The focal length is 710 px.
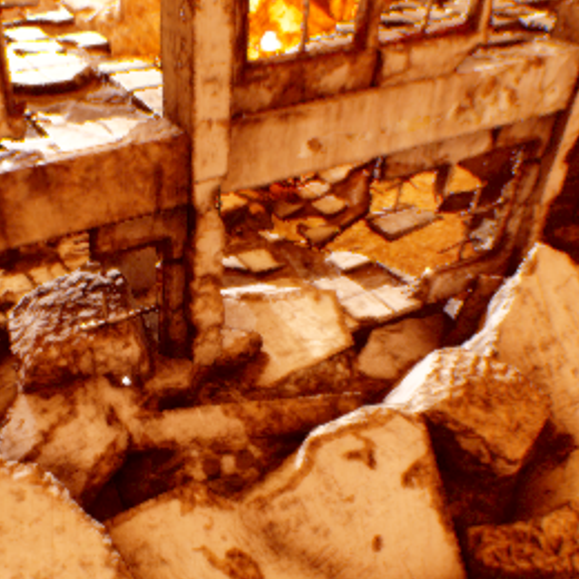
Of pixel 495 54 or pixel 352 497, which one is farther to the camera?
pixel 495 54

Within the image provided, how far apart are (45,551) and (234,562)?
1832 millimetres

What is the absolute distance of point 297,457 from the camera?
7.18 metres

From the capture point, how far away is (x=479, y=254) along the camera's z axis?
10283mm

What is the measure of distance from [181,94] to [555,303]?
514 cm

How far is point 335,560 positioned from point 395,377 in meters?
3.02

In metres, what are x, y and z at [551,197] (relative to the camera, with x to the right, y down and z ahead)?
(3.24, -1.08, 10.04)

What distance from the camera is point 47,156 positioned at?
19.3 ft

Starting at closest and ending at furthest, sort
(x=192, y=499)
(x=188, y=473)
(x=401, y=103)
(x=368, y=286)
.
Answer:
1. (x=192, y=499)
2. (x=188, y=473)
3. (x=401, y=103)
4. (x=368, y=286)

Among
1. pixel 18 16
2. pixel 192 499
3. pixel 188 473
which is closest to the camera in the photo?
pixel 192 499

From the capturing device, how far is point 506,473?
749 centimetres

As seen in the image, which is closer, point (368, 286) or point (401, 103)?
point (401, 103)

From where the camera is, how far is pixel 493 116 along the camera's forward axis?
868 cm

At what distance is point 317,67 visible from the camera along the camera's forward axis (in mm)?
7062

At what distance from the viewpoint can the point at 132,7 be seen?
19.4 m

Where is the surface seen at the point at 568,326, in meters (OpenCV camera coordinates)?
(3.15, 0.51, 8.91)

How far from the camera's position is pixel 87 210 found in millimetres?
6180

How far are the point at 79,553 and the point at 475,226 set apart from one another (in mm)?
8736

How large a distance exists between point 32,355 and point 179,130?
2.63 meters

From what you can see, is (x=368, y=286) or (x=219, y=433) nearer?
(x=219, y=433)

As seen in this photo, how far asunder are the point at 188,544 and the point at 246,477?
1.16m

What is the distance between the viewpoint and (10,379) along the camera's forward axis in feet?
27.7

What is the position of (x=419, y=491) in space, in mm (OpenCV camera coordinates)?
(1258, 2048, 7200)
